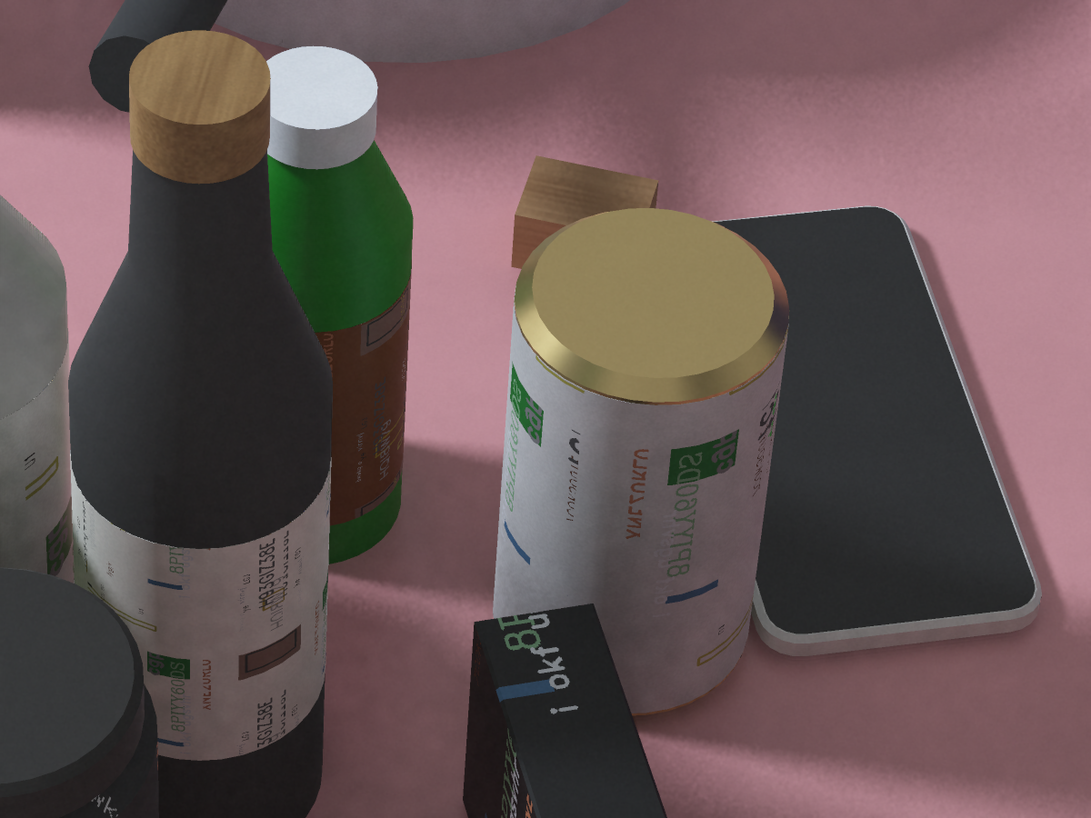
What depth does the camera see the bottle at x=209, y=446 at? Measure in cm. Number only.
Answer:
99
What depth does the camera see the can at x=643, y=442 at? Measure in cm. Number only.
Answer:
105
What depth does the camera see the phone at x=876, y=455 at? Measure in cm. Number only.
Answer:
119
